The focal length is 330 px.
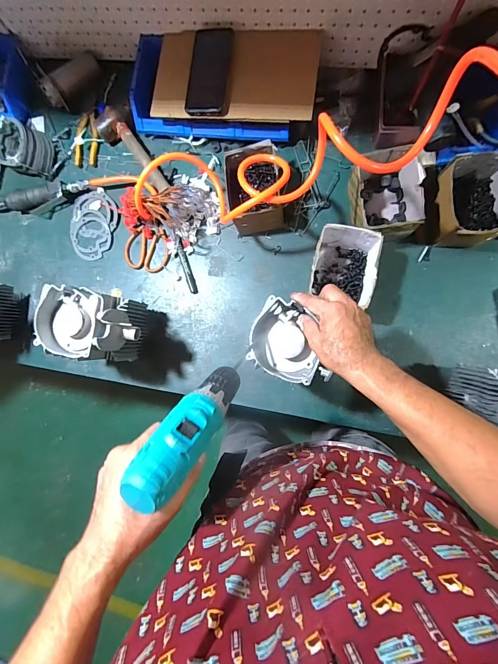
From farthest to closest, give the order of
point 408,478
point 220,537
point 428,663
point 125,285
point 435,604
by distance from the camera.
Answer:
point 125,285, point 408,478, point 220,537, point 435,604, point 428,663

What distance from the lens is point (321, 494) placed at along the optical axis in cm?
31.7

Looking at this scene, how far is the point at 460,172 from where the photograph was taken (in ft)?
2.00

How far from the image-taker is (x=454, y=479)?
0.34 metres

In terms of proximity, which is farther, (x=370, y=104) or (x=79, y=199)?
(x=79, y=199)

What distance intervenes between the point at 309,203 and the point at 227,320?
1.000ft

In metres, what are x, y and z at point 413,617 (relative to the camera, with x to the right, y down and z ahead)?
(0.084, 0.145, 0.167)

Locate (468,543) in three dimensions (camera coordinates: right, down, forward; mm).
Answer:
(145, 139, 217)

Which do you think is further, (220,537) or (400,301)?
(400,301)

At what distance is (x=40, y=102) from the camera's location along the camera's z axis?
2.794ft

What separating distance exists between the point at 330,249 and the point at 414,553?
577 millimetres

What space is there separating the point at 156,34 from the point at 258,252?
0.50 meters

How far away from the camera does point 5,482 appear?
5.009 ft

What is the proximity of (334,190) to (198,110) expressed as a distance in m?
0.31

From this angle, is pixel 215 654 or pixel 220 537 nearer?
pixel 215 654

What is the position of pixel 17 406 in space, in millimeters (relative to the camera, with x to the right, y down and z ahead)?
(-1074, 345, 1526)

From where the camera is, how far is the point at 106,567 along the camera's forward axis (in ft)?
0.93

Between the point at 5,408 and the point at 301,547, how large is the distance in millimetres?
1763

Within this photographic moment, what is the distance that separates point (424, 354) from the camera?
25.89 inches

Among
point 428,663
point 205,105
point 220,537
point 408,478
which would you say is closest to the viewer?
point 428,663

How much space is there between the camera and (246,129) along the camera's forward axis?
0.69 metres

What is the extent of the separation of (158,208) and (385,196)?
0.46 m

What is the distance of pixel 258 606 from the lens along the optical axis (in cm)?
21.8
